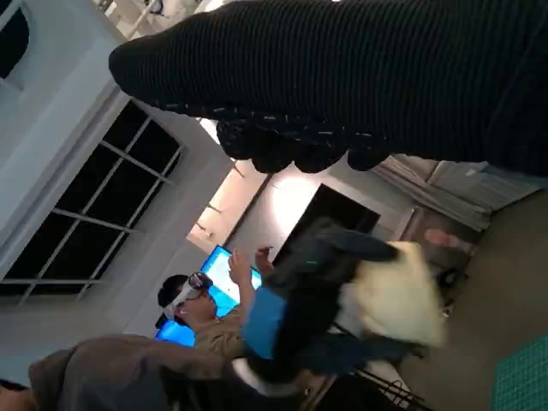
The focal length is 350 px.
Of the glove @ (342, 77) and the bun @ (394, 291), the one in front from the camera's view is the glove.
The scene depth at point (282, 334) is 23 centimetres.
The bun @ (394, 291) lies at a distance from point (270, 56) of about 18 centimetres.
The depth of point (283, 62) is 7 centimetres.
